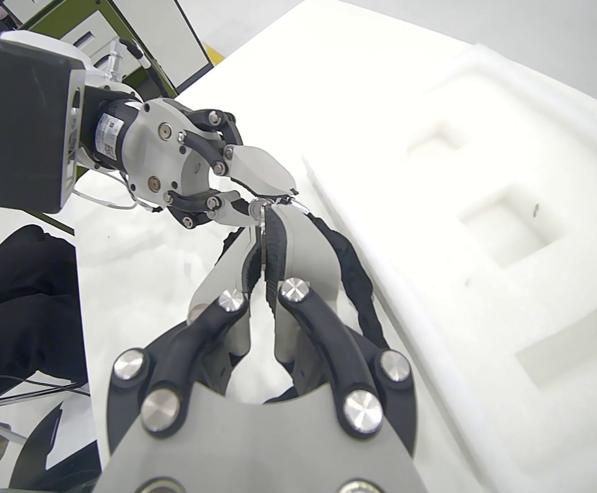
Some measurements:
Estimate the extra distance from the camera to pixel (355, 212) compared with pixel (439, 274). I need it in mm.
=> 34 millimeters.
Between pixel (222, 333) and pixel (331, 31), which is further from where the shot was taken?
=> Pixel (331, 31).
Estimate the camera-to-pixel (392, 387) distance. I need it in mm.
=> 72 millimeters.
